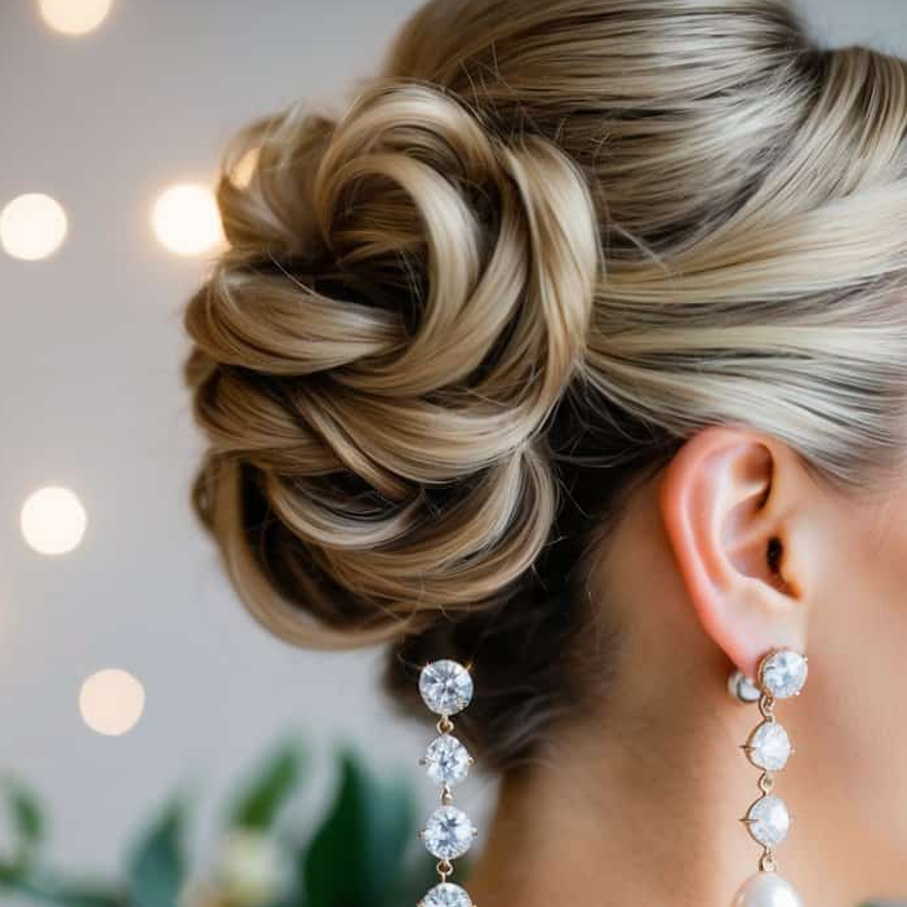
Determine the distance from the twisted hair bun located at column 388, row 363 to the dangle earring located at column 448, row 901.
127 mm

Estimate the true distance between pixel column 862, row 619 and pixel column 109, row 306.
452 mm

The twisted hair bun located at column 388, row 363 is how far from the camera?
507 mm

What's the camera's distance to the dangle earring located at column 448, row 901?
513 mm

